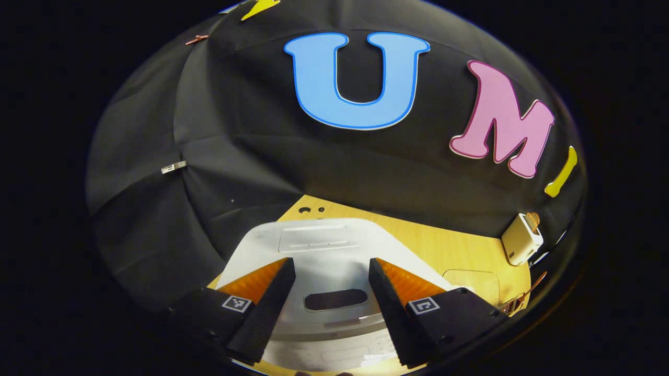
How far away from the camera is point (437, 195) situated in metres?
0.435

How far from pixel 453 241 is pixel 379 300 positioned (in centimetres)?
54.7

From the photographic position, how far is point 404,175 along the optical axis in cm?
42.9

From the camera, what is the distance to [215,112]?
40.9cm

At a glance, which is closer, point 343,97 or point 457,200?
point 343,97

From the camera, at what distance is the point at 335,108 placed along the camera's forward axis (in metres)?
0.346

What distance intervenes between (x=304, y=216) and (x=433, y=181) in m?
0.429

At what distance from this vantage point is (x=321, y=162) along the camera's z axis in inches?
19.15

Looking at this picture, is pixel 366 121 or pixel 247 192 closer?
pixel 366 121

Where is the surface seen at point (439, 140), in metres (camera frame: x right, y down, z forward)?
(0.250, -0.140, 0.323)

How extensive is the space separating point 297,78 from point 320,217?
485mm

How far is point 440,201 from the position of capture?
44.8cm

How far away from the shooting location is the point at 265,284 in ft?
0.324

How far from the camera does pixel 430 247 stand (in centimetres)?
45.6

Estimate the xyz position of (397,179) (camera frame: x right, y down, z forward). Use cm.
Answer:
(18.1, -4.2, 45.0)

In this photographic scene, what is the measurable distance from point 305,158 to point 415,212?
0.413m

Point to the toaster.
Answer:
[521, 239]

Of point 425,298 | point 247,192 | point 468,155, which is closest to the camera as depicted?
point 425,298

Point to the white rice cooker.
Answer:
[319,245]
